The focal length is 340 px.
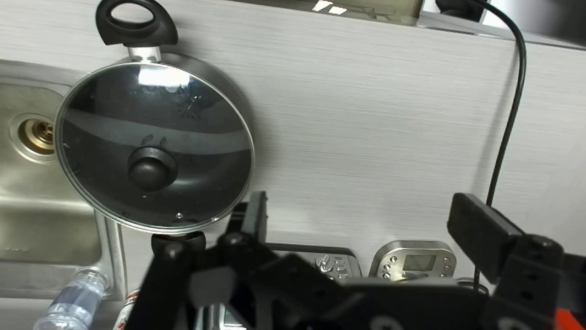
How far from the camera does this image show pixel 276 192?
0.60m

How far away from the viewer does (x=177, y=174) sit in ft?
1.35

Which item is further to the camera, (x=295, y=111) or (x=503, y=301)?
(x=295, y=111)

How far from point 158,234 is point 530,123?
0.62m

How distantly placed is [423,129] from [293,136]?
0.21 m

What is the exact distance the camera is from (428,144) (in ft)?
1.84

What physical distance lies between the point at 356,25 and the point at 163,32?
0.844ft

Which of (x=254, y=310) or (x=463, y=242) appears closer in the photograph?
(x=254, y=310)

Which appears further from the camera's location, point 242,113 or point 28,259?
point 28,259

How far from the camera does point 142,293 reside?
0.09m

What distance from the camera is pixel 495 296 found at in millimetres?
83

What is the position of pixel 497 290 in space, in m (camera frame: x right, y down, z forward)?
(0.052, 0.032, 0.086)

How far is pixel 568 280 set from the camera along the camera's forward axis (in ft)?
0.37

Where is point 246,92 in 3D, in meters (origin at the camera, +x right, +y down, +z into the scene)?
(-0.071, -0.111, 0.504)

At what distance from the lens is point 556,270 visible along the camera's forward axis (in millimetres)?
95

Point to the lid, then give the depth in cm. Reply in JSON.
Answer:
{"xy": [201, 178], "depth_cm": 43.9}

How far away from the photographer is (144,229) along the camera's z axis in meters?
0.48

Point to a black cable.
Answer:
[508, 128]

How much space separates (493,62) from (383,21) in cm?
18.1
